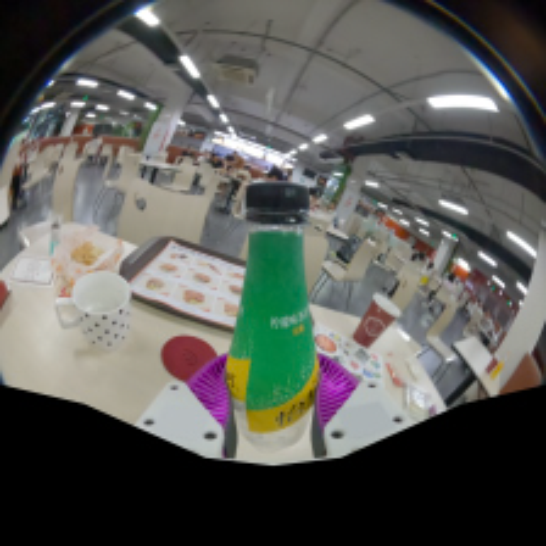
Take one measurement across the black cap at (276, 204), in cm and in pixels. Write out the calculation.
True size ~ 1.7 cm
Endpoints: (276, 181), (276, 223)
Apparent size = 223 - 181 = 42 px
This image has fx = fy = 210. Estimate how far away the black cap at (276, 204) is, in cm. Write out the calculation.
Distance from the camera = focal length * true size / apparent size = 210 * 1.7 / 42 = 8.5 cm
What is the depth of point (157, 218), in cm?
67.3
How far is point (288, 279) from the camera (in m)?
0.091
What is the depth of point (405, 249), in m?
4.892
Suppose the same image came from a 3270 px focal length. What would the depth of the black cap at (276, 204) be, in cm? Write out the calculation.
Distance from the camera = focal length * true size / apparent size = 3270 * 1.7 / 42 = 132.4 cm
